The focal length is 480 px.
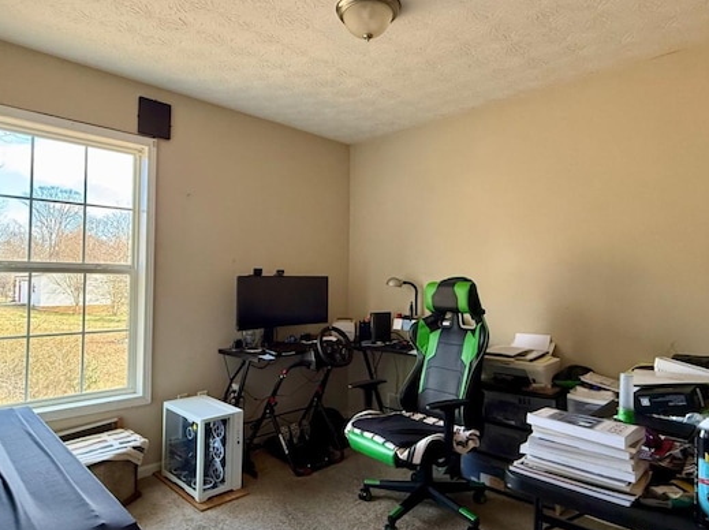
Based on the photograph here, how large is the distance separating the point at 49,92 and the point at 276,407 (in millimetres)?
2642

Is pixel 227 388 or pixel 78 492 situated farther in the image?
pixel 227 388

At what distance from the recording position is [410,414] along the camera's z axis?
284 cm

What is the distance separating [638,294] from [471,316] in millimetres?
939

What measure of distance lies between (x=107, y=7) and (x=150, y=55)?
481 mm

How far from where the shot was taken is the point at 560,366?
302 cm

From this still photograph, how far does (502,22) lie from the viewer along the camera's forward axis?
7.62 feet

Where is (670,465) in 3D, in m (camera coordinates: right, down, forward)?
(0.75, 0.48, 1.19)

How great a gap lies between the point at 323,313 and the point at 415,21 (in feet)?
7.28

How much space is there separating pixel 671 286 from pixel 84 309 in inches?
133

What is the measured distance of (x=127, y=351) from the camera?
3.02 meters

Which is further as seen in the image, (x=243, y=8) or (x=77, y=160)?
(x=77, y=160)

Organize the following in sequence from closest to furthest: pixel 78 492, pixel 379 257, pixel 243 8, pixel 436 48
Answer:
1. pixel 78 492
2. pixel 243 8
3. pixel 436 48
4. pixel 379 257

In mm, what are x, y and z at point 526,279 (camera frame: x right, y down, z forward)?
(1135, 95, 3243)

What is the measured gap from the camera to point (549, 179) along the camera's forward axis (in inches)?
124

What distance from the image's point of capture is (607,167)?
9.53 ft

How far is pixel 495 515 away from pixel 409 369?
4.41ft

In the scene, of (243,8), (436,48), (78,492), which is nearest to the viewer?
(78,492)

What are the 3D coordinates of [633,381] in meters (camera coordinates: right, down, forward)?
(0.86, 0.36, 1.53)

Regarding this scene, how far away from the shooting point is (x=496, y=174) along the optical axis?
340 cm

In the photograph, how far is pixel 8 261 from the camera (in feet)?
8.34

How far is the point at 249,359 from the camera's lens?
3.11m

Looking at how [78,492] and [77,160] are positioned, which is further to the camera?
[77,160]
